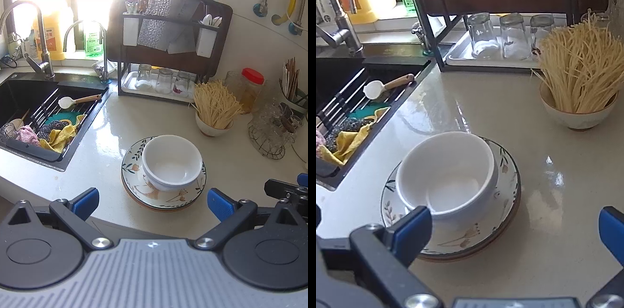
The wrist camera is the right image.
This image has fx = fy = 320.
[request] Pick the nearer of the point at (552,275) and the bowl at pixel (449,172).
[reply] point at (552,275)
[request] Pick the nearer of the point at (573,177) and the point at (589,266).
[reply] point at (589,266)
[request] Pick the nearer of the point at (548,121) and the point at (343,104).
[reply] point at (548,121)
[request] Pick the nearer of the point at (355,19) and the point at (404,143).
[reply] point at (404,143)
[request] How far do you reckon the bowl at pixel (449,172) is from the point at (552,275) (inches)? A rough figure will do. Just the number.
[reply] 7
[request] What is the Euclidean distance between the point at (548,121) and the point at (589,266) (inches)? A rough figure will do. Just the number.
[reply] 10
